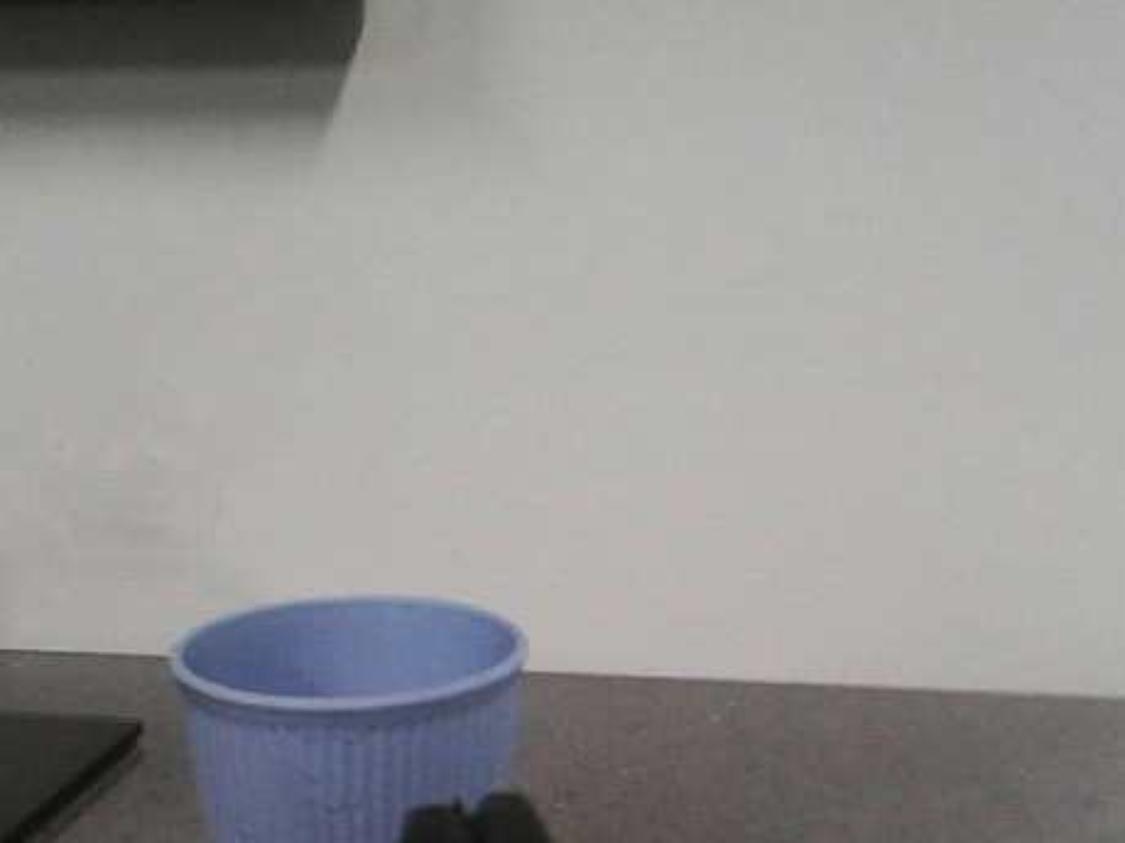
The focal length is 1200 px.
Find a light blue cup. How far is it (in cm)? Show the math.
Location: (346, 785)
Edges: (207, 836), (508, 778)
Span in the image = √((508 - 207)² + (836 - 778)²) = 307 px
True span ≈ 6.8 cm
Distance = focal length · true span / span in the image = 1200 · 6.8 / 307 = 26.6 cm
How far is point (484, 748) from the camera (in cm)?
25.9
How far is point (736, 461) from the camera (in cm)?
55.0
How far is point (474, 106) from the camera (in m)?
0.532
